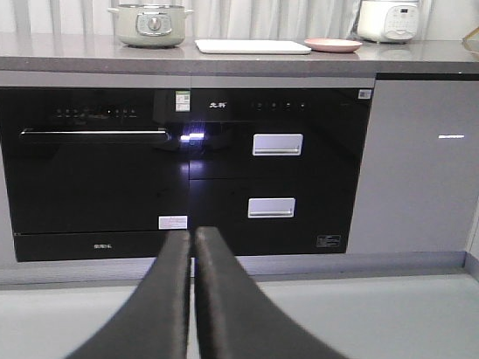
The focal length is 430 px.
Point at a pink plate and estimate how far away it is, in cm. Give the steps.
Location: (320, 44)
Edge pixels: (308, 45), (360, 45)
Span in pixels = 360 - 308 = 52 px
Real span ≈ 17.4 cm
Distance = focal length · real span / span in pixels = 430 · 17.4 / 52 = 143.9 cm
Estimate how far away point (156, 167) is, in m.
1.42
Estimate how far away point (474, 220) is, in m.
1.60
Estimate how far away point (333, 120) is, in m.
1.42
